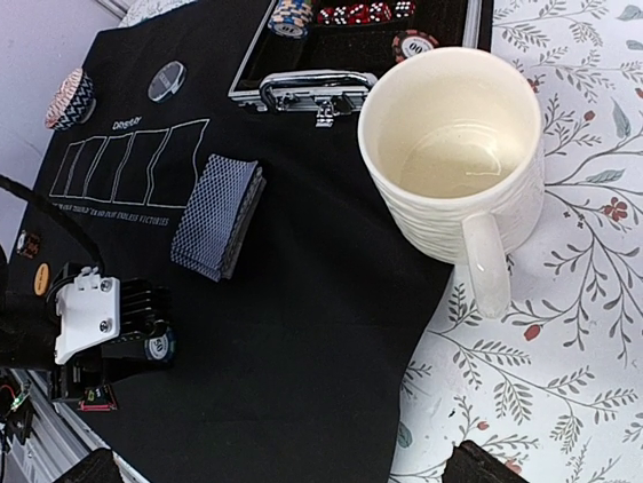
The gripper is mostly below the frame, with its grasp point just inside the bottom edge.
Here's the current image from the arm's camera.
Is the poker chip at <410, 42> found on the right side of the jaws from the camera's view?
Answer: yes
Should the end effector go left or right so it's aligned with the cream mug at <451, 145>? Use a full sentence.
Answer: Relative to the gripper, the cream mug at <451, 145> is on the right.
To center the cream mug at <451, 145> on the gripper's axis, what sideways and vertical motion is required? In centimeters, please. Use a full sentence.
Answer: Aligning the claw with the cream mug at <451, 145> in the tool frame takes 10.9 centimeters right and 6.5 centimeters up.
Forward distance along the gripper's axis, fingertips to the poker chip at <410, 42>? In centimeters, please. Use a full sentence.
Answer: Along where the gripper points, the separation between its tips and the poker chip at <410, 42> is 23.1 centimeters.
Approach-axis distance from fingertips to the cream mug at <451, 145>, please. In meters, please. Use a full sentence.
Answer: Along the tool axis, the cream mug at <451, 145> sits beyond the tool tip by 0.175 meters.
